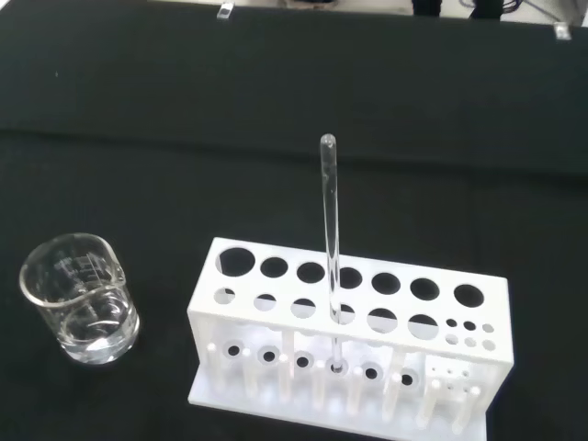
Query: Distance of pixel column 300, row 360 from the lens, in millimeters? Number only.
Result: 471
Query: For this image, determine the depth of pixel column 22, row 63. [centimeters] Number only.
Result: 78.5
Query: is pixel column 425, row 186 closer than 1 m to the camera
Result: Yes.
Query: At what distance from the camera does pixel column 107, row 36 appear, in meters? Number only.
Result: 0.832
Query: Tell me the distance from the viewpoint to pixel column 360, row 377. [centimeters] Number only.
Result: 39.7
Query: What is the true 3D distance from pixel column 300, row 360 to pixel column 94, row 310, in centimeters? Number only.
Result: 17.0
